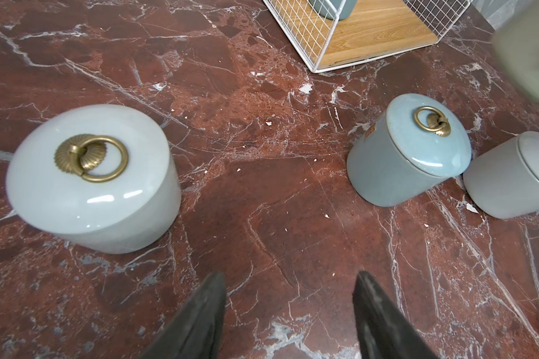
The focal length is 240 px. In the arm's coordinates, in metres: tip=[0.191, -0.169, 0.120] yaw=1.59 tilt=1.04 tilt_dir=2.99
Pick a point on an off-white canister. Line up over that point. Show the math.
Off-white canister: pixel (529, 174)
Spot straight below the gripper: (249, 293)
Error right in the image: about 0.263 m
Error up in the image: about 0.096 m
Image right, in the arm's axes = (cos(yaw), sin(yaw)) = (cos(1.59), sin(1.59)) = (-0.019, 1.000)
Image up, in the arm's axes = (-sin(yaw), cos(yaw)) = (-1.000, -0.019)
Move = error right * image right + error up * image up = 0.263 * (-0.019, 1.000) + 0.096 * (-1.000, -0.019) = (-0.101, 0.261) m
Target = tip + move = (0.191, -0.169) + (-0.101, 0.261) = (0.090, 0.092) m
Length of the move = sqrt((-0.101)^2 + 0.261^2) = 0.280 m
Already lined up (within 0.02 m)? 0.280 >= 0.02, so no
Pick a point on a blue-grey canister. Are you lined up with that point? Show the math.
Blue-grey canister: pixel (412, 150)
Spot straight below the gripper: (249, 293)
Error right in the image: about 0.111 m
Error up in the image: about 0.091 m
Image right, in the arm's axes = (cos(yaw), sin(yaw)) = (cos(1.59), sin(1.59)) = (-0.019, 1.000)
Image up, in the arm's axes = (-sin(yaw), cos(yaw)) = (-1.000, -0.019)
Move = error right * image right + error up * image up = 0.111 * (-0.019, 1.000) + 0.091 * (-1.000, -0.019) = (-0.093, 0.109) m
Target = tip + move = (0.191, -0.169) + (-0.093, 0.109) = (0.098, -0.060) m
Length of the move = sqrt((-0.093)^2 + 0.109^2) = 0.143 m
Lined up (within 0.02 m)? 0.143 >= 0.02, so no
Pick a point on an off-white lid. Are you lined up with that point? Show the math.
Off-white lid: pixel (61, 203)
Spot straight below the gripper: (249, 293)
Error right in the image: about -0.104 m
Error up in the image: about 0.032 m
Image right, in the arm's axes = (cos(yaw), sin(yaw)) = (cos(1.59), sin(1.59)) = (-0.019, 1.000)
Image up, in the arm's axes = (-sin(yaw), cos(yaw)) = (-1.000, -0.019)
Move = error right * image right + error up * image up = -0.104 * (-0.019, 1.000) + 0.032 * (-1.000, -0.019) = (-0.030, -0.105) m
Target = tip + move = (0.191, -0.169) + (-0.030, -0.105) = (0.161, -0.274) m
Length of the move = sqrt((-0.030)^2 + (-0.105)^2) = 0.109 m
Lined up (within 0.02 m)? 0.109 >= 0.02, so no
